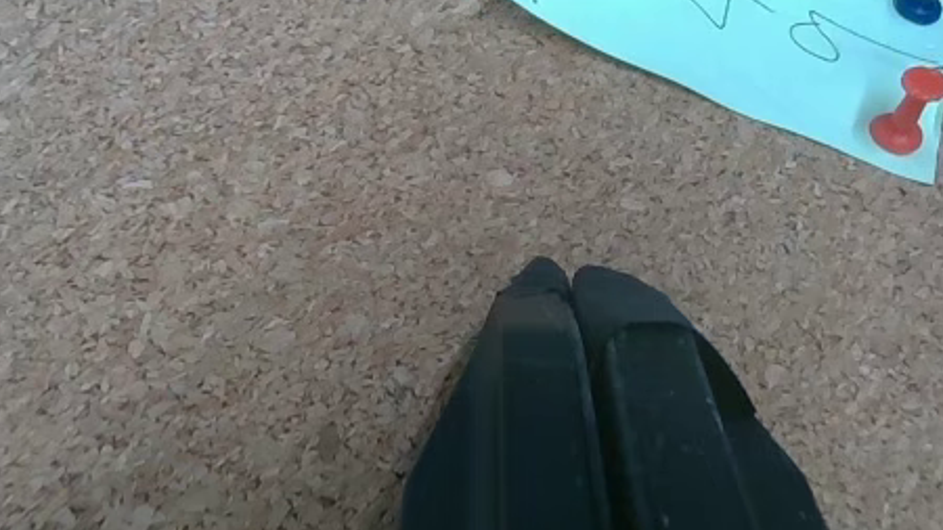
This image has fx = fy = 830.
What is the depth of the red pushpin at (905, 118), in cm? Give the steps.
Real size ≈ 1.4 cm
Edge pixels: (884, 147), (940, 71)
Apparent size = √((940 − 884)² + (147 − 71)²) = 94 px
Depth = focal length × real size ÷ apparent size = 830 × 1.4 ÷ 94 = 12.4 cm
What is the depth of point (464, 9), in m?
0.137
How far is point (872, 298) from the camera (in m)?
0.113
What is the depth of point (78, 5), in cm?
12.9
